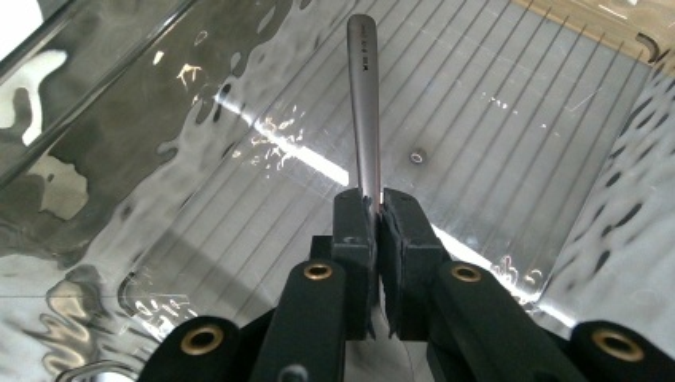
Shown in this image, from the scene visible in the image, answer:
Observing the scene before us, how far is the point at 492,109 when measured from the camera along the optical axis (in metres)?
0.171

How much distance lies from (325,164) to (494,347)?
0.121m

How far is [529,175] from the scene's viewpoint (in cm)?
16.0

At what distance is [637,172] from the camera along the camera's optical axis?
0.134 meters

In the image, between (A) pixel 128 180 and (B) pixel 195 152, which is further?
(B) pixel 195 152

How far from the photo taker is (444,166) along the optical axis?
16.2cm

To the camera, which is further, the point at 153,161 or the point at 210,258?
the point at 210,258

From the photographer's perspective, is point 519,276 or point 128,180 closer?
point 128,180

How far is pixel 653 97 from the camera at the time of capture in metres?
0.159

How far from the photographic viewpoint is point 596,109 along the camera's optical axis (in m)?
0.171

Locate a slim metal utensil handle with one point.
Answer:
(363,104)

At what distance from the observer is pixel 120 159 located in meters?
0.109

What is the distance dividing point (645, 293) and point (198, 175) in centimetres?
16.2

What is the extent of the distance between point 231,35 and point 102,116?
0.170 ft

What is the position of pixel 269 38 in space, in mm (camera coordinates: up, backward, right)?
(63, -142, -28)

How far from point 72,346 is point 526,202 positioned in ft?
0.666

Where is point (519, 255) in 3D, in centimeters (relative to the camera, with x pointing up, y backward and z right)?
(-2.8, -15.0, 7.9)

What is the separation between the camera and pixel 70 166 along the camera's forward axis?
96mm
